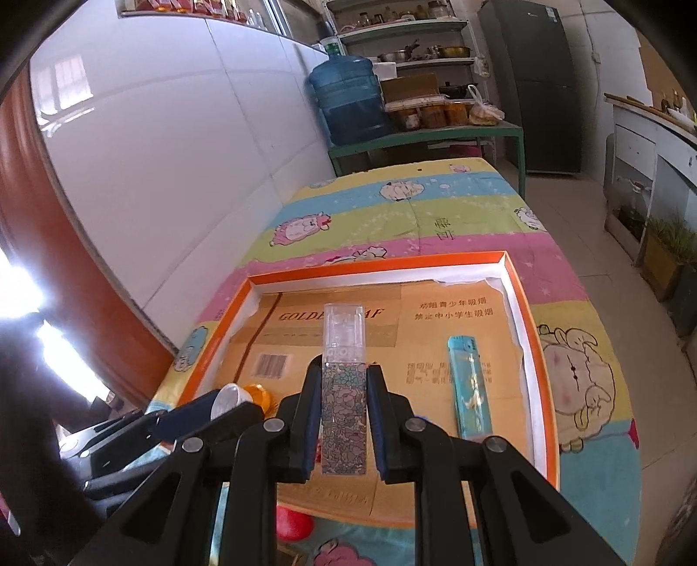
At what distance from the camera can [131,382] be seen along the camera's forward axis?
25.2cm

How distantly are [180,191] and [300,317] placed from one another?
289 mm

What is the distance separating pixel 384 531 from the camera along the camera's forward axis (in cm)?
12.3

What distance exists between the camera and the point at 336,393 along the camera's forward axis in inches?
4.44

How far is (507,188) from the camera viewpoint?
1.262ft

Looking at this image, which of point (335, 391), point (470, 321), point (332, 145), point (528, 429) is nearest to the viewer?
point (335, 391)

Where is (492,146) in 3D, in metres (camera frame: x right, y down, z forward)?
(1.151, -1.235, 1.596)

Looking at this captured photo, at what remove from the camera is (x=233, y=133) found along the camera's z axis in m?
0.445

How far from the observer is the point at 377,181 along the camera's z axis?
0.547 meters

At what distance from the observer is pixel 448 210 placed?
37.1 centimetres

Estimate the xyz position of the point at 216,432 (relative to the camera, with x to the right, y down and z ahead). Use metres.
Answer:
(-0.064, 0.064, 0.111)

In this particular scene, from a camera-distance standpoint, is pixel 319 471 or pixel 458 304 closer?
pixel 319 471

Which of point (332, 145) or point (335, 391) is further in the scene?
point (332, 145)

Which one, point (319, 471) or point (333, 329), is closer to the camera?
point (333, 329)

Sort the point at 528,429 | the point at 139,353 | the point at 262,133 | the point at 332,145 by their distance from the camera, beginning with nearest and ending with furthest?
the point at 528,429, the point at 139,353, the point at 262,133, the point at 332,145

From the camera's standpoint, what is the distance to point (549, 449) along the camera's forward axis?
0.106 metres

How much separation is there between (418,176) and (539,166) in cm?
179.4

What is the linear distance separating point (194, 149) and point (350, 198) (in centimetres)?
32.0

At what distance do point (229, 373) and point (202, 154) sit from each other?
38.3 cm

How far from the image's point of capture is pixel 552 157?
134.0cm

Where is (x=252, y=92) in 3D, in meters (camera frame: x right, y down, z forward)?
(-0.237, -0.538, 0.487)

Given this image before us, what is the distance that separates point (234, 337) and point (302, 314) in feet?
0.274

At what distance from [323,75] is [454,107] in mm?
540
